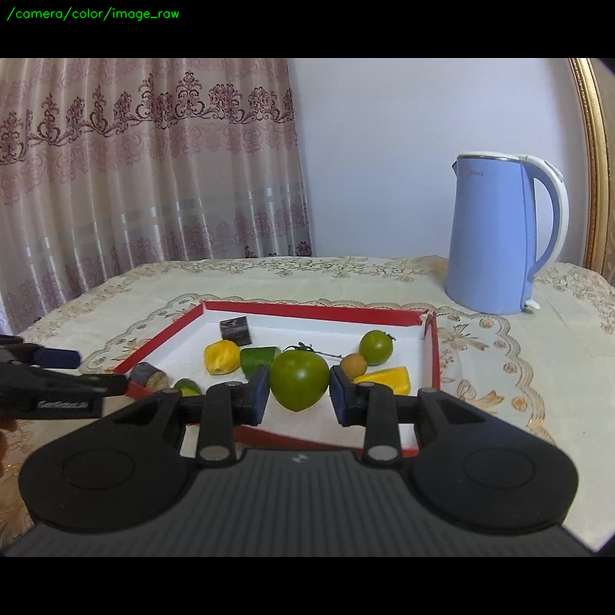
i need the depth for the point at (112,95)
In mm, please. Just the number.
712
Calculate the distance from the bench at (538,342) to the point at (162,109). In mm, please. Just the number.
1336
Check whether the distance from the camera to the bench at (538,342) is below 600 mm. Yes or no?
yes
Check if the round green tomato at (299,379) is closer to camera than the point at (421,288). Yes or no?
yes
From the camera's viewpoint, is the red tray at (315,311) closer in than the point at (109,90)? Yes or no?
yes
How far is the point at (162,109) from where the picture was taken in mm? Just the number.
869
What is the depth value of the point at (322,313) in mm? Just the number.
356
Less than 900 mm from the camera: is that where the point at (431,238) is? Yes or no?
no
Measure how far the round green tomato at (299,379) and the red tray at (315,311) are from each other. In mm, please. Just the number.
229
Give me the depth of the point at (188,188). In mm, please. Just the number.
1023
